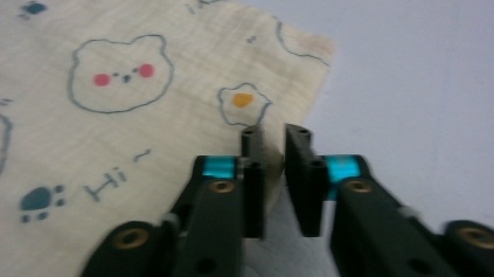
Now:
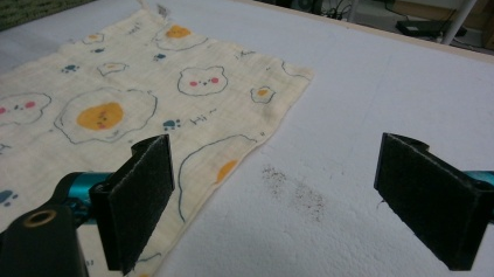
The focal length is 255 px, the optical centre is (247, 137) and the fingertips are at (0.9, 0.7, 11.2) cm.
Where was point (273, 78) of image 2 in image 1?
[261, 63]
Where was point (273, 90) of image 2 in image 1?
[264, 95]
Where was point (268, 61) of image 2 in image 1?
[250, 20]
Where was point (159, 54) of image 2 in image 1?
[33, 2]
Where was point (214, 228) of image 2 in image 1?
out of view
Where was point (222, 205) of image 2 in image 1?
out of view
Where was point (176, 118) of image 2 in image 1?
[57, 182]
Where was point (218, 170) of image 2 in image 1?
out of view
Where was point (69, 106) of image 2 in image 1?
out of view
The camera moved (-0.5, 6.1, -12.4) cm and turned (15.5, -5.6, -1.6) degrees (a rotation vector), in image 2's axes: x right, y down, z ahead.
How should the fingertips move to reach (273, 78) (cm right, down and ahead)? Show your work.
Match in image 1: (261, 63)
Lens distortion: small
Corrected for the turn = (261, 63) rotated by (-15.5, 5.6, 1.6) degrees = (286, 134)
Shift in y = 134 - 78 = 56 px
Pixels from centre = 134 - 137 = -3 px
Depth = (focal length × move down - pixels from centre × move ahead) / shift = (255 × 6.1 - (-3) × (-12.4)) / 56 = (1555.5 - 37.2) / 56 = 1518.3 / 56 = 27.1 cm
Right of the camera = (x - centre x) × depth / focal length = (273 - 247) × 27.1 / 255 = 2.8 cm
Down from the camera = (y - centre y) × depth / focal length = (78 - 137) × 27.1 / 255 = -6.3 cm
Offset = (right, down, depth) - fingertips = (2.8, -6.3, 27.1) - (0.9, 0.7, 11.2) = (1.9, -7.0, 15.9) cm
Between the fingers? no
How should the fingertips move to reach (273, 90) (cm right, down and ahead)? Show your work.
Match in image 1: (264, 95)
Lens distortion: small
Corrected for the turn = (264, 95) rotated by (-15.5, 5.6, 1.6) degrees = (289, 165)
Shift in y = 165 - 90 = 75 px
Pixels from centre = 165 - 137 = 28 px
Depth = (focal length × move down - pixels from centre × move ahead) / shift = (255 × 6.1 - 28 × (-12.4)) / 75 = (1555.5 - (-347.2)) / 75 = 1902.7 / 75 = 25.4 cm
Right of the camera = (x - centre x) × depth / focal length = (273 - 247) × 25.4 / 255 = 2.6 cm
Down from the camera = (y - centre y) × depth / focal length = (90 - 137) × 25.4 / 255 = -4.7 cm
Offset = (right, down, depth) - fingertips = (2.6, -4.7, 25.4) - (0.9, 0.7, 11.2) = (1.7, -5.4, 14.2) cm
Between the fingers? no
